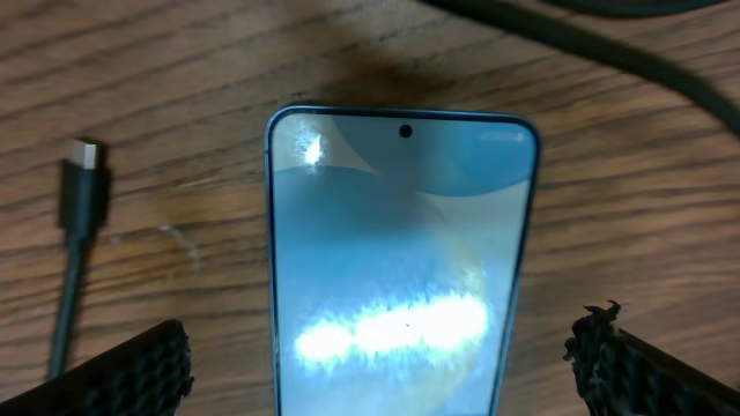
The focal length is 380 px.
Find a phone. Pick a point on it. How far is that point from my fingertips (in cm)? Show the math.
Where the fingertips would meet: pixel (367, 341), depth ≈ 9.5 cm
Phone: pixel (399, 266), depth ≈ 11.3 cm
Forward = object depth − fingertip depth = 11.3 − 9.5 = 1.8 cm
Right of the fingertips ≈ 0.9 cm
Down from the fingertips ≈ -1.6 cm
Total distance = √(forward² + right² + down²) = √(1.8² + 0.9² + (-1.6)²) = 2.6 cm
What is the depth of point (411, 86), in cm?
10.5
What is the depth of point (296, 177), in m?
0.104
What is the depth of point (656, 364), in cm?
7.3
